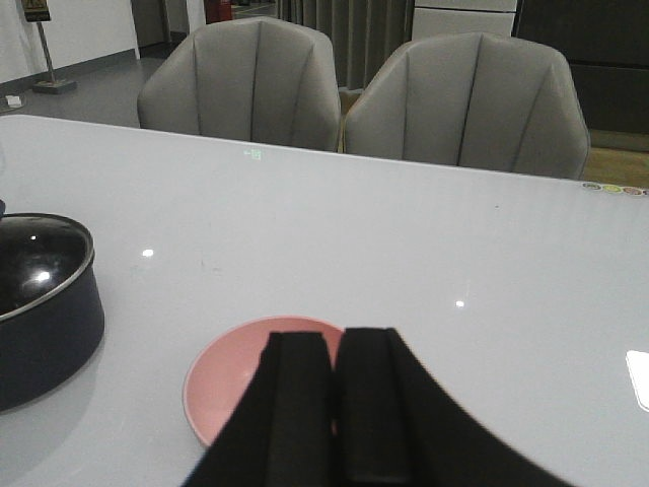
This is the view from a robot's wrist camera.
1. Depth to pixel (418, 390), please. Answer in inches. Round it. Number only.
3
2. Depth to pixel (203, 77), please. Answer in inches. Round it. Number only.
47
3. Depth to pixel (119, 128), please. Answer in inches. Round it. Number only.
39
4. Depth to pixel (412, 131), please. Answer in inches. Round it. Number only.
44
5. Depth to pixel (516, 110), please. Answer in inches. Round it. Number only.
41
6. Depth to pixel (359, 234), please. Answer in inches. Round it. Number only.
25
